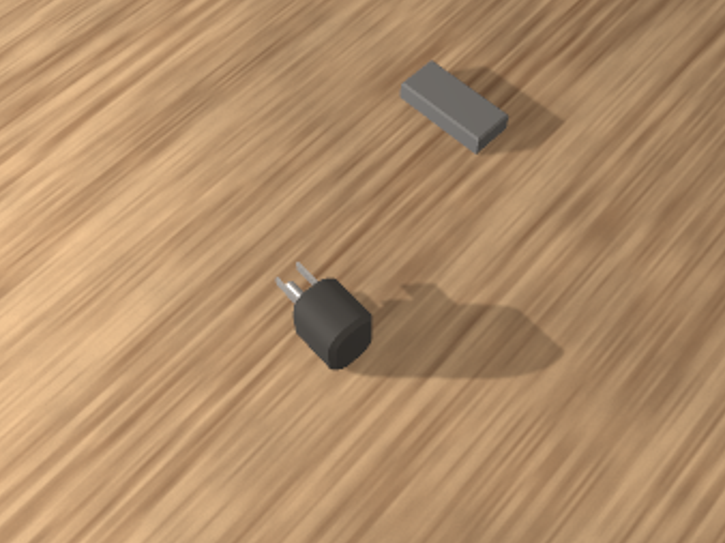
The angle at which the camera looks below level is 61 deg.
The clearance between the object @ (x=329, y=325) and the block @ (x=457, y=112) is 12 centimetres.
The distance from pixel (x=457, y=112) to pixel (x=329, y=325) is 16 centimetres.
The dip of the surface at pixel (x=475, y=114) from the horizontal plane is 0 deg.
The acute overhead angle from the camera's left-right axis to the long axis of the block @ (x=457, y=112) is 45 deg.
